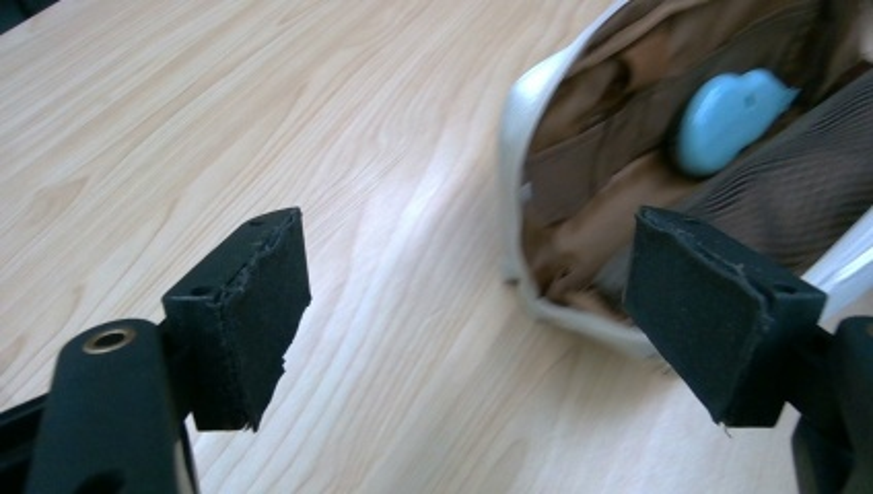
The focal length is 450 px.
- What is the position of the pouch in cm, measured from the camera along the axes x right, y up, z backward?
= 6.5, 5.9, -17.9
- With the camera at the origin and axes x right, y up, z backward, what are the coordinates of the teal correction-tape dispenser in cm?
= 15.4, 7.3, -22.7
